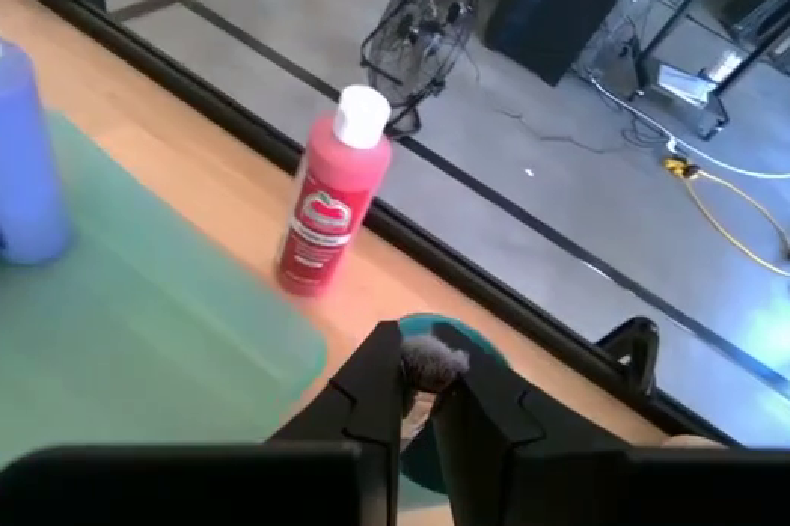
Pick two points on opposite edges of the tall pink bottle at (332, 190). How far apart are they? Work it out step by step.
Real span ≈ 4.5 cm
Endpoints: (298, 179), (369, 203)
Span in pixels = sqrt((369 - 298)^2 + (203 - 179)^2) = 75 px
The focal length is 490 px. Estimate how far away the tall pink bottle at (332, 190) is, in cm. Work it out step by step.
Depth = focal length * real span / span in pixels = 490 * 4.5 / 75 = 29.4 cm
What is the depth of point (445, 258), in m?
0.419
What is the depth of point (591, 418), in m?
0.390
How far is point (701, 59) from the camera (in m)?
2.994
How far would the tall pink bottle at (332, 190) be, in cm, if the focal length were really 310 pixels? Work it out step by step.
Depth = focal length * real span / span in pixels = 310 * 4.5 / 75 = 18.6 cm
